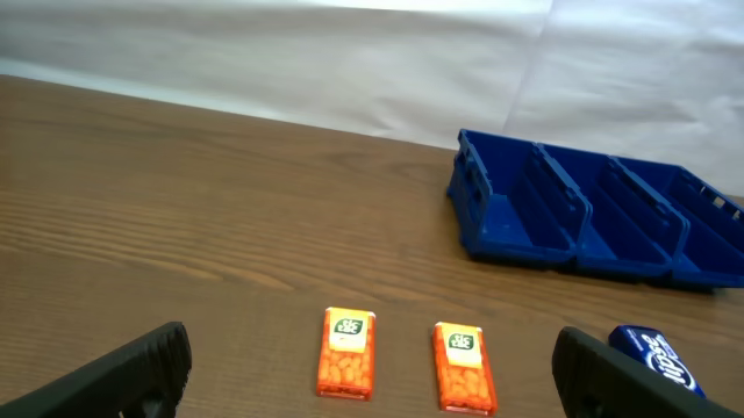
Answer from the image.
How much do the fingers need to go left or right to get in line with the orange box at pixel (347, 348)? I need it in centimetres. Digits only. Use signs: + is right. -2.0
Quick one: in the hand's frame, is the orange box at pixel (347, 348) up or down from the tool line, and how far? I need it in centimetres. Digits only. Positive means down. 12.9
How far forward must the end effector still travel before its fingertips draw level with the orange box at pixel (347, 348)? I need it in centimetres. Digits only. 11.9
